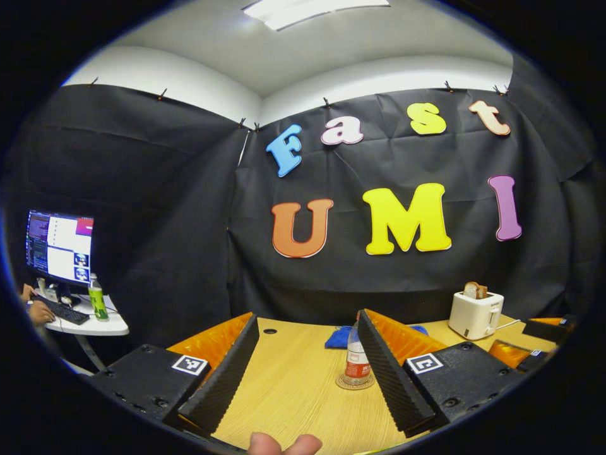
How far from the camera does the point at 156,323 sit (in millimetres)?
589

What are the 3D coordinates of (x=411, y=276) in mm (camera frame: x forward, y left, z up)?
(609, -377, -192)

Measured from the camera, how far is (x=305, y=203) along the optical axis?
2.838ft

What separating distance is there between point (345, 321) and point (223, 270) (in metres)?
0.61

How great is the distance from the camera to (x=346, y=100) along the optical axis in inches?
37.59

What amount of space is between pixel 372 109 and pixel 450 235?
2.683 ft

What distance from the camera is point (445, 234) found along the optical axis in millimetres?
593

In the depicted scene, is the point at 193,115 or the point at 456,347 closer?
the point at 456,347

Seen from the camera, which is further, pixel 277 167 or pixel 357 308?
pixel 277 167

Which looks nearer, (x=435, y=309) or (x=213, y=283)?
(x=435, y=309)

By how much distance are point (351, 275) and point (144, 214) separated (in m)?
0.90

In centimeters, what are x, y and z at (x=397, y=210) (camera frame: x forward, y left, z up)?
(68.2, -34.6, 7.2)

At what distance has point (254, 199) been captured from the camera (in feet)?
3.24

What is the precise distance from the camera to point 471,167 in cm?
58.5

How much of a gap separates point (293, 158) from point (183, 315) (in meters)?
1.00

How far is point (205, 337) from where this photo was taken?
97mm

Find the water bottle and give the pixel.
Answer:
(356, 359)

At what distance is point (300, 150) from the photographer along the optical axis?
992mm
